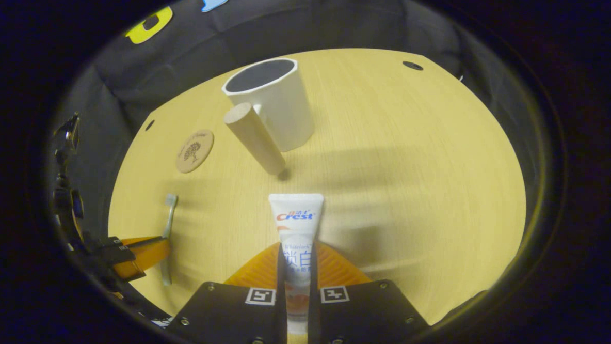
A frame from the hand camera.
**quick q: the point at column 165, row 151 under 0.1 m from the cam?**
No.

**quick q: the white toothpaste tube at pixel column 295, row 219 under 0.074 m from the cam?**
No.

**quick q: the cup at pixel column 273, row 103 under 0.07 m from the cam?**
No.

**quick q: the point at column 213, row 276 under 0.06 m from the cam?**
No.

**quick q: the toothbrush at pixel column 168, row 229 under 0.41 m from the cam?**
Yes.

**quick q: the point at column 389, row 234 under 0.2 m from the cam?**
Yes.

